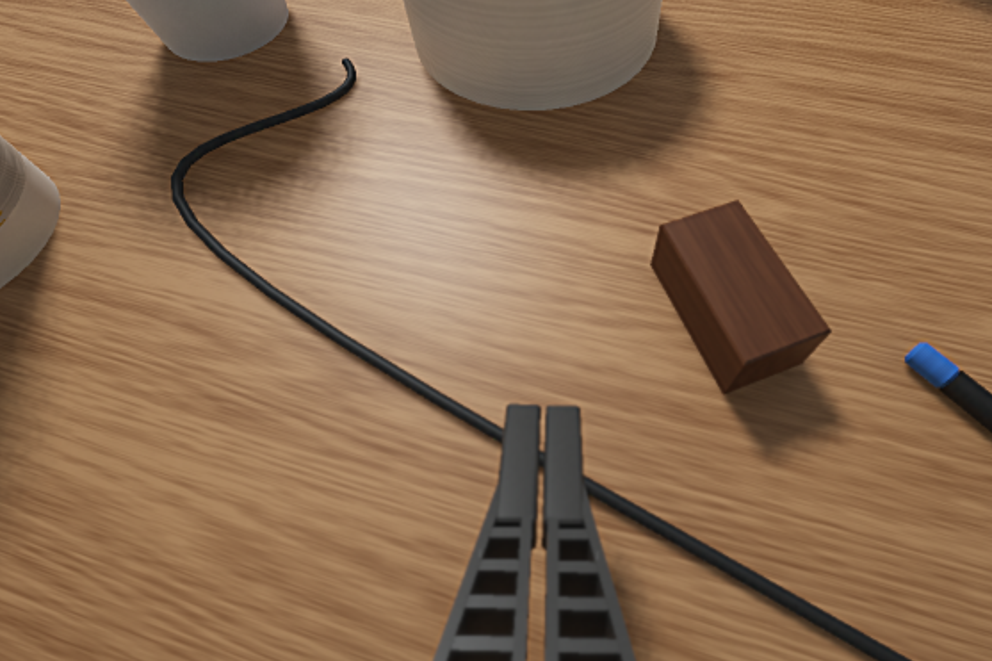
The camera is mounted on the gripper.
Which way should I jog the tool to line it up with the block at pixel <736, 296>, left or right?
right
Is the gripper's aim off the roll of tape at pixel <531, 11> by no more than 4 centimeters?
Nope.
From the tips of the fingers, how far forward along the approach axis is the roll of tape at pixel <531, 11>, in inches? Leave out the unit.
4.5
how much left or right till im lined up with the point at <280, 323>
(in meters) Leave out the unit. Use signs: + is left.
0.083
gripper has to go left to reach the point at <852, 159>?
Nope.
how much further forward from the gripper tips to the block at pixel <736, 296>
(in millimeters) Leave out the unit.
35
